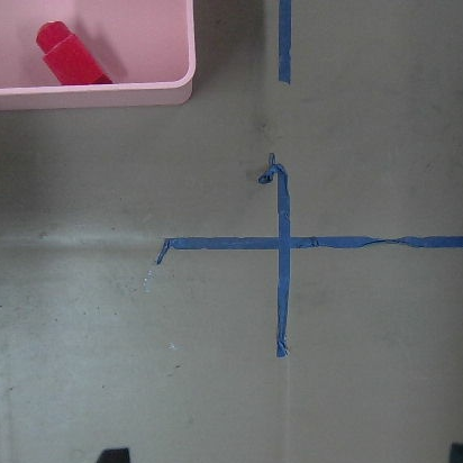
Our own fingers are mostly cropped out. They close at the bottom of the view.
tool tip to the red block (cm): 35.7
